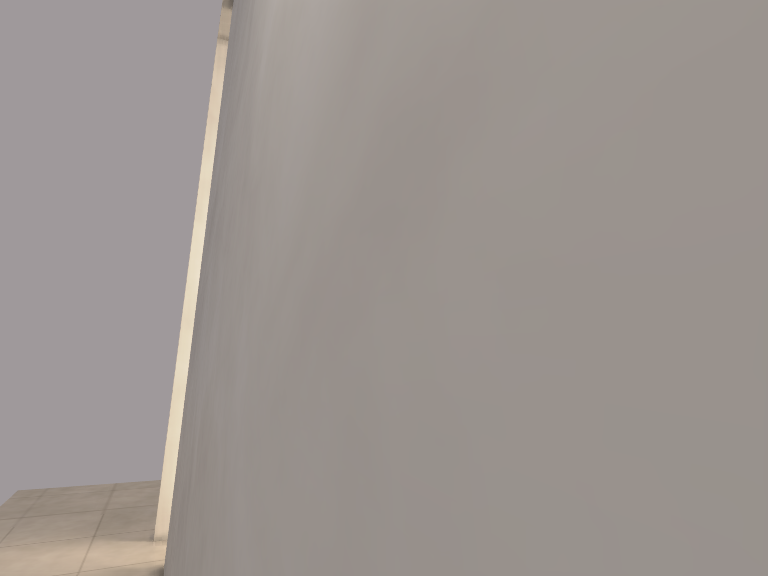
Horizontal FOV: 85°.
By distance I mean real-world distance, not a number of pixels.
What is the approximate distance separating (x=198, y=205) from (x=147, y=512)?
166.7 centimetres

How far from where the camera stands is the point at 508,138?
98 millimetres

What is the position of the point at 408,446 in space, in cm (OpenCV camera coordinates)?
(0.7, 4.6, 12.2)

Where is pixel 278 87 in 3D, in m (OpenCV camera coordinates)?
(-0.107, -0.204, 0.427)

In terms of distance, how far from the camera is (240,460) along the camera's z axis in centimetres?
37.4

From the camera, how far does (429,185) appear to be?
5.05 inches

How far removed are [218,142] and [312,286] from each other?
1.740 m

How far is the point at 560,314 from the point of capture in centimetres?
7.9

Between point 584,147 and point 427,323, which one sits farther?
point 427,323

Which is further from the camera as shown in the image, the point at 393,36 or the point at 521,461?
the point at 393,36

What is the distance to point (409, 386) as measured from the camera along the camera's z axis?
12.5 centimetres

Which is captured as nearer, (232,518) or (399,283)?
(399,283)

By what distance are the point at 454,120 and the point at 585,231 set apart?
2.37 inches

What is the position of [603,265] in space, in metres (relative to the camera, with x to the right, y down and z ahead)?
(0.038, -0.004, 0.072)

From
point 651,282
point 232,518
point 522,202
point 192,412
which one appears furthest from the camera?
point 192,412

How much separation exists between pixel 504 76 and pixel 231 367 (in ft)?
1.578

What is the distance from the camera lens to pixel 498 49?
10.5cm

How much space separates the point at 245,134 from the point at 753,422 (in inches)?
29.47

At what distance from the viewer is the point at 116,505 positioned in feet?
7.648

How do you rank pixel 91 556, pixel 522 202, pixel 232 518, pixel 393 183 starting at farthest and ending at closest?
pixel 91 556 > pixel 232 518 > pixel 393 183 > pixel 522 202

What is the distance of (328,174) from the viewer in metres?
0.228

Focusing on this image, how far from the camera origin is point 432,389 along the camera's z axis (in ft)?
0.374

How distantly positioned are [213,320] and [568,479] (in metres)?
0.867
